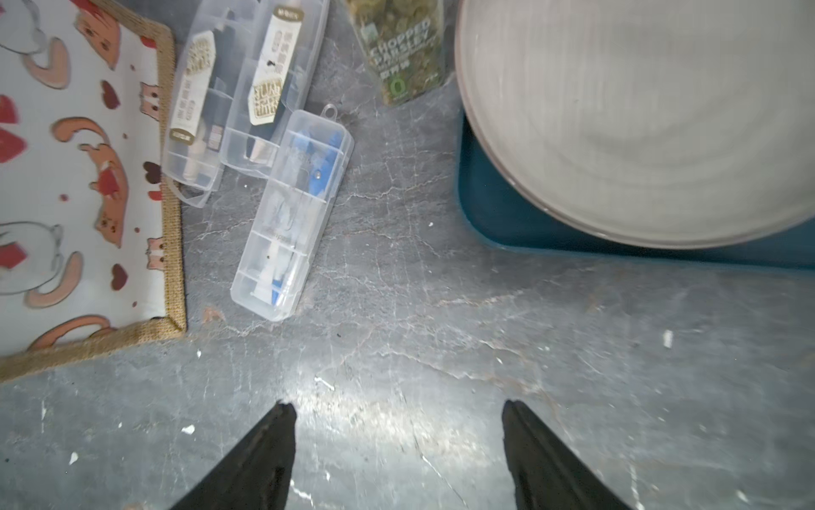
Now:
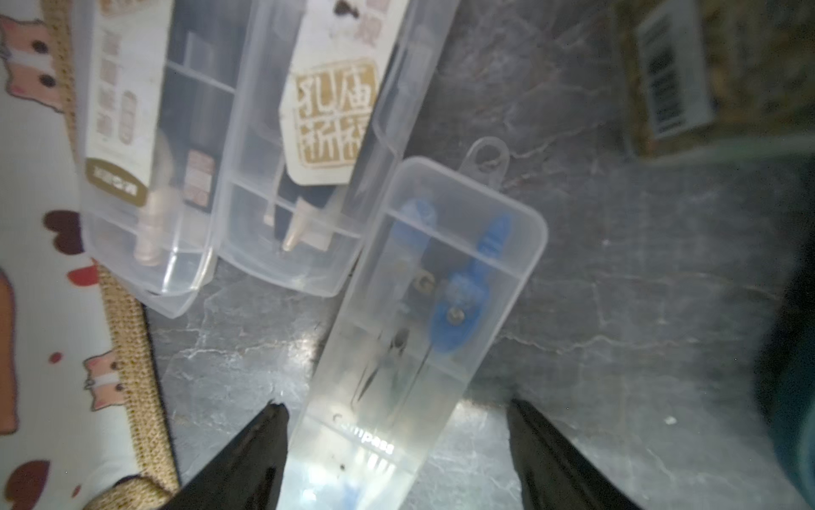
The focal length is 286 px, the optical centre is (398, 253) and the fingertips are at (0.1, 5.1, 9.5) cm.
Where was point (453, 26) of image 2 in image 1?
[316, 68]
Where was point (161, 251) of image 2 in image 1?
[196, 172]
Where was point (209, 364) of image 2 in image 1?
[212, 241]
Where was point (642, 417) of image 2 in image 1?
[418, 225]
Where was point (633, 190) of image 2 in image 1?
[392, 120]
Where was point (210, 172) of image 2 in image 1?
[220, 133]
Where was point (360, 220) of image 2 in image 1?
[280, 140]
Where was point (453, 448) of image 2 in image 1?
[335, 264]
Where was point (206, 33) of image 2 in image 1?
[223, 78]
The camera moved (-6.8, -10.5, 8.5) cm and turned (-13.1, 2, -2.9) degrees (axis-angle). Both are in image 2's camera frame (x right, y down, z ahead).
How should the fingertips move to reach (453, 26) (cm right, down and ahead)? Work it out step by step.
Same point in image 1: (316, 68)
Lens distortion: small
Corrected for the turn = (316, 68) rotated by (13.1, -2, 2.9) degrees = (300, -52)
Disparity in x = 300 − 453 = -153 px
Pixels from centre = 300 − 398 = -98 px
Depth = (focal length × move right − pixels from centre × move ahead) / disparity = (286 × (-6.8) − (-98) × 8.5) / (-153) = (-1944.8 − (-833)) / (-153) = -1111.8 / (-153) = 7.3 cm
Right of the camera ≈ 1.4 cm
Down from the camera ≈ -5.4 cm
From the fingertips = (right, down, depth) − fingertips = (1.4, -5.4, 7.3) − (0.1, 5.1, 9.5) = (1.3, -10.5, -2.2) cm
Between the fingers? no
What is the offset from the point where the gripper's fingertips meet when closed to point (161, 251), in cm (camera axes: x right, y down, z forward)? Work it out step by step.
Same point in image 1: (196, 172)
Lens distortion: small
Corrected for the turn = (196, 172) rotated by (13.1, -2, 2.9) degrees = (165, 79)
Disparity in y = 79 − 251 = -172 px
Pixels from centre = 79 − 253 = -174 px
Depth = (focal length × move down − pixels from centre × move ahead) / disparity = (286 × (-10.5) − (-174) × 8.5) / (-172) = (-3003 − (-1479)) / (-172) = -1524 / (-172) = 8.9 cm
Right of the camera = (x − centre x) × depth / focal length = (161 − 398) × 8.9 / 286 = -7.4 cm
Down from the camera = (y − centre y) × depth / focal length = (251 − 253) × 8.9 / 286 = -0.1 cm
From the fingertips = (right, down, depth) − fingertips = (-7.4, -0.1, 8.9) − (0.1, 5.1, 9.5) = (-7.5, -5.2, -0.6) cm
Between the fingers? no
